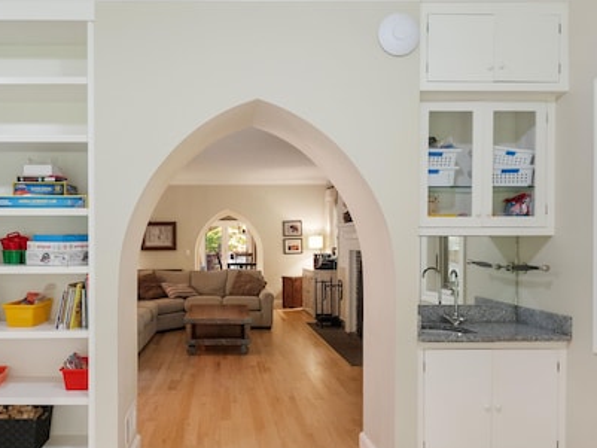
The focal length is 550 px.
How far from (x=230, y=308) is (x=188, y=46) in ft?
16.7

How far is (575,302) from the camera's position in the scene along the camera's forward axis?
2.93 metres

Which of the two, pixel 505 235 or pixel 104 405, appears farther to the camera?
pixel 505 235

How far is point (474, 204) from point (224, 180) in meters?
8.34

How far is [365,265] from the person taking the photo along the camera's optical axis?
3580mm

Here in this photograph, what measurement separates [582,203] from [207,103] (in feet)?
6.47

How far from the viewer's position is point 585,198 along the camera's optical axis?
288 cm

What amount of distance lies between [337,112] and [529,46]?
106 centimetres

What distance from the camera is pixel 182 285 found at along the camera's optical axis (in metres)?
9.32

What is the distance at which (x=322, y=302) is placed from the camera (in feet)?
32.2

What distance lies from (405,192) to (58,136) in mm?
1859

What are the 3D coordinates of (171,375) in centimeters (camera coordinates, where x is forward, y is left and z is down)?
(564, 133, 160)

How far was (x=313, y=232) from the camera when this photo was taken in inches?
455

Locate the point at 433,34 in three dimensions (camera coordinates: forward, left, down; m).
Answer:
(3.03, -0.70, -0.97)

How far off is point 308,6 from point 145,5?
847mm

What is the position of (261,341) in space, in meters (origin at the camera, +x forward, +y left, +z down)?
(7.81, 0.54, 1.70)

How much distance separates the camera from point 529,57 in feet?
10.1

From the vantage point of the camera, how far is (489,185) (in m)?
3.12

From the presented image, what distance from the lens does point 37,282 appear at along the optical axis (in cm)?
320
